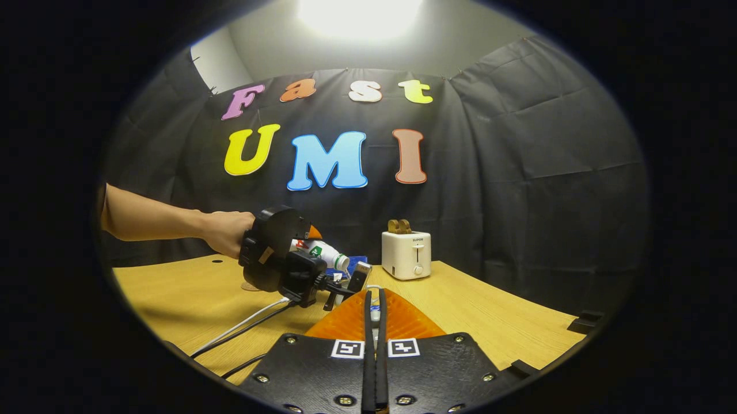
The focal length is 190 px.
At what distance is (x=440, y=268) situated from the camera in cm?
62.1

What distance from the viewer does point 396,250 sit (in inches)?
21.48

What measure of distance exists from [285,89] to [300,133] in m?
0.521

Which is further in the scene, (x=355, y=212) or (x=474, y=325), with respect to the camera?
(x=355, y=212)

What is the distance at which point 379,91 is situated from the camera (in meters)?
0.861

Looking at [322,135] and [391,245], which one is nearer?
[391,245]

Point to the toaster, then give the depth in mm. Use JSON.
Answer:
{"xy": [406, 255], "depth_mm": 523}

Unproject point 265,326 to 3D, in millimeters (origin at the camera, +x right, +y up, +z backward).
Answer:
(-191, -237, -224)

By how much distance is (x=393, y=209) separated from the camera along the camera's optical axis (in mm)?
787

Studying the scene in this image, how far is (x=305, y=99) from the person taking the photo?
834mm

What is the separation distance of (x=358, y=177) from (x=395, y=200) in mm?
195

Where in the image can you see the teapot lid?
(375, 314)

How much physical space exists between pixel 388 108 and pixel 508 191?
2.477 feet

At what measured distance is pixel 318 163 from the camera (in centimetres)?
77.1

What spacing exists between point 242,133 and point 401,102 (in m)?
0.932

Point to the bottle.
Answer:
(322, 252)

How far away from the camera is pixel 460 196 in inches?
29.13

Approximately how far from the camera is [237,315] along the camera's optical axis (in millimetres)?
233

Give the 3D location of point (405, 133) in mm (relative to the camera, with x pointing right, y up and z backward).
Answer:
(174, 444, -816)

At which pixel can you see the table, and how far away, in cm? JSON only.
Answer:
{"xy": [489, 316], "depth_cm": 22.6}

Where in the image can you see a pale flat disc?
(249, 286)

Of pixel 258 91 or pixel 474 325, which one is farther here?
pixel 258 91
